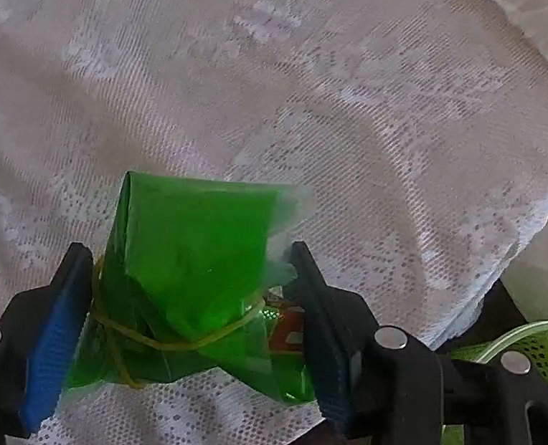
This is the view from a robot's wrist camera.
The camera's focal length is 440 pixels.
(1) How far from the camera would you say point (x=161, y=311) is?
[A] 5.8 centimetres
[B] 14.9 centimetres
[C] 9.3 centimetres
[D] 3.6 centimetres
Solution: C
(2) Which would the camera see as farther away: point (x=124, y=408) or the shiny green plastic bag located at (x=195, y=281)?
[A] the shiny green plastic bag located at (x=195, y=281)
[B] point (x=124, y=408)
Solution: B
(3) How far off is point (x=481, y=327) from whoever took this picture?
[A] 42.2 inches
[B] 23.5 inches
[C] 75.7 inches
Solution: B
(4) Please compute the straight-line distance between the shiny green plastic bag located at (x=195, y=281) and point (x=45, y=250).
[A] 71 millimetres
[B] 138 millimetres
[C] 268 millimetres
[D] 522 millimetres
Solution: B
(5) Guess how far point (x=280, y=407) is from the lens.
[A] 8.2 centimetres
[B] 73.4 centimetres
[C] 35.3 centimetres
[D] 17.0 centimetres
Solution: D
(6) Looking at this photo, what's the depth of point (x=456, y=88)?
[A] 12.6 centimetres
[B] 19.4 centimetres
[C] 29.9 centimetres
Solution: B
